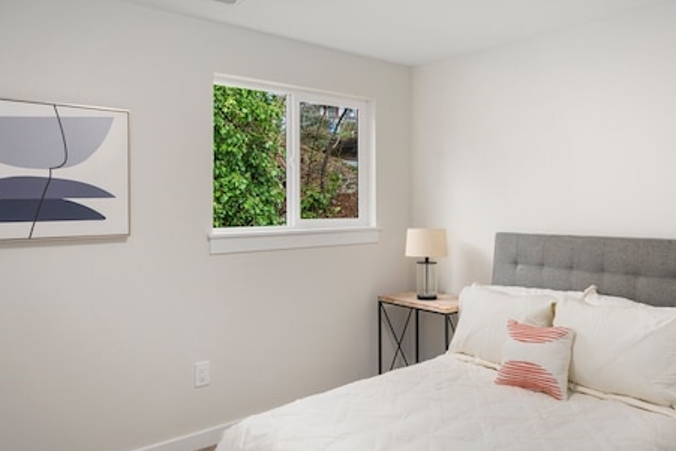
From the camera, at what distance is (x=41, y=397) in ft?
9.00

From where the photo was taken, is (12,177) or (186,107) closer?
(12,177)

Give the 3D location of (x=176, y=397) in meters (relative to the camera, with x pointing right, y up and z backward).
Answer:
(-0.89, -0.96, -3.14)

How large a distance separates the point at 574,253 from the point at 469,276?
89cm

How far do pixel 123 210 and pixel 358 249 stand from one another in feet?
5.21

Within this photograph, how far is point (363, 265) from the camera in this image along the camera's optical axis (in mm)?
3913

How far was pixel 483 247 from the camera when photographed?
3.68 metres

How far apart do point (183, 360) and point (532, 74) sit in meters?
2.68

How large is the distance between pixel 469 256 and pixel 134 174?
7.16 feet

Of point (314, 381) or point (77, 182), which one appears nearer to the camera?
point (77, 182)

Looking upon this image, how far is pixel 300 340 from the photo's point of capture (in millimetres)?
3601

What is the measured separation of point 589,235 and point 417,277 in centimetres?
124

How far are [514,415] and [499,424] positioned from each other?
0.38ft

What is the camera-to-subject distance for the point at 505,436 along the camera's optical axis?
6.33 ft

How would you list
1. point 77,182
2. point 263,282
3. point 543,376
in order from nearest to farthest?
point 543,376
point 77,182
point 263,282

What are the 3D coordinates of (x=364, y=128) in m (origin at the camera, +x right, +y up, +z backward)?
(0.20, 0.71, -4.04)

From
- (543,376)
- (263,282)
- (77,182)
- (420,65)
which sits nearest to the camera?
(543,376)

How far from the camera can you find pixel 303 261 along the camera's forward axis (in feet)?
11.9

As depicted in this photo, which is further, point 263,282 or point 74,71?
point 263,282

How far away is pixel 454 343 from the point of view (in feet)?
9.79

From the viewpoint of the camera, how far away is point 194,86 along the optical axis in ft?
10.4

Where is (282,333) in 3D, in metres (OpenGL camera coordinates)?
(-0.34, -0.68, -3.52)

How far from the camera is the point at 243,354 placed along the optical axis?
337cm
